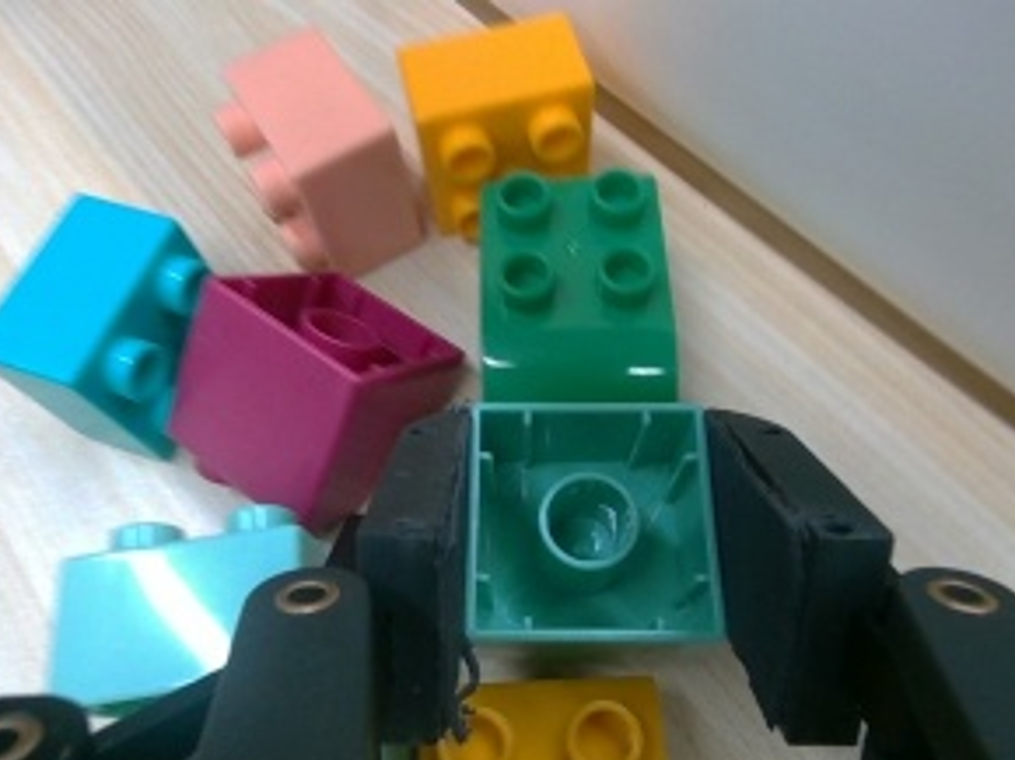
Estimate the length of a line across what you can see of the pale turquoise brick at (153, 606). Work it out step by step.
Actual size ≈ 3.3 cm
Endpoints: (51, 658), (301, 532)
Apparent size = sqrt((301 - 51)^2 + (658 - 532)^2) = 280 px
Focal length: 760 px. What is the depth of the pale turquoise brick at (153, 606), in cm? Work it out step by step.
Distance from the camera = focal length * actual size / apparent size = 760 * 3.3 / 280 = 9.0 cm
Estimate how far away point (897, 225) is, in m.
0.117
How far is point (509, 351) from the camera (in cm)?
12.1
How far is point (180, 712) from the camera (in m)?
0.064
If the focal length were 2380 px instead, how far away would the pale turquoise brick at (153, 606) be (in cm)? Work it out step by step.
Distance from the camera = focal length * actual size / apparent size = 2380 * 3.3 / 280 = 28.1 cm
